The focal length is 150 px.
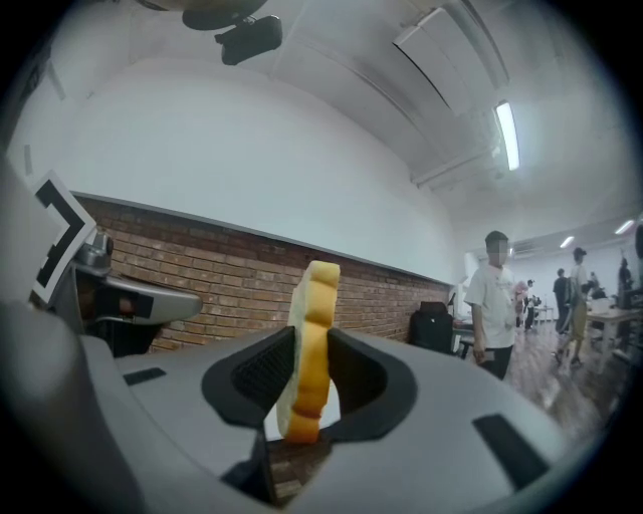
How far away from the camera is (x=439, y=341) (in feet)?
4.131

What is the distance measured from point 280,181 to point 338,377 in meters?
0.966

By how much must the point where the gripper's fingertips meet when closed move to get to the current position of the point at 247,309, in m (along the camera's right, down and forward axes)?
(-0.393, 0.248, 0.672)

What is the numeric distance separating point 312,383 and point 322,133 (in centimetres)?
154.0

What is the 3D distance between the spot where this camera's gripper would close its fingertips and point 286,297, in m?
0.845

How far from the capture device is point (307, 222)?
902 mm

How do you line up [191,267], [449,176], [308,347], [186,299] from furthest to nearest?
1. [449,176]
2. [191,267]
3. [186,299]
4. [308,347]

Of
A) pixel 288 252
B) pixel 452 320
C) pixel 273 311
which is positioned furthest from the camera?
pixel 452 320

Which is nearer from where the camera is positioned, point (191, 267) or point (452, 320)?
point (191, 267)

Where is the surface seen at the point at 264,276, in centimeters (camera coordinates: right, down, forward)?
(-31.8, 12.1, 85.5)

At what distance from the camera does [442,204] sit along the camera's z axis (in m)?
2.502

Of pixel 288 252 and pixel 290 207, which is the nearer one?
pixel 290 207

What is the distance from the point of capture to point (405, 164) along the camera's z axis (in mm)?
1869

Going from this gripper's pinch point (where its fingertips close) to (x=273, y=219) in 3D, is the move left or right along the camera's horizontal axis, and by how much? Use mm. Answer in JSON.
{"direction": "left", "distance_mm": 240}

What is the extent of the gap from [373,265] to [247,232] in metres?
1.052

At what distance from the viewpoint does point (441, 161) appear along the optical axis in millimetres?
1761

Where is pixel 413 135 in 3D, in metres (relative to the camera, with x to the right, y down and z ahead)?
(1.249, -1.605, 1.497)

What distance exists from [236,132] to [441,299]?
11.015ft

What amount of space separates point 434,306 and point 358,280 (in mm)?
1152

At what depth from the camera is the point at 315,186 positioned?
97.4 cm

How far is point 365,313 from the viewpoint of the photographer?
120.1 centimetres

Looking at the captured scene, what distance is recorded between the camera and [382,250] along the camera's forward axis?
121.8 centimetres

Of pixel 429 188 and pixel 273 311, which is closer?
pixel 273 311

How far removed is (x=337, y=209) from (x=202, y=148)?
3.069ft

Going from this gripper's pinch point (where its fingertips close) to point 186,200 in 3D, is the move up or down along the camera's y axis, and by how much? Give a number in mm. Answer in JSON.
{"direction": "up", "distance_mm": 327}

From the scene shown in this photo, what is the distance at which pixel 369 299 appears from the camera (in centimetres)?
124.5

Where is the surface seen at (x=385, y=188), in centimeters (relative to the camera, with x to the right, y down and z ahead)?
(68.4, -70.1, 141.9)
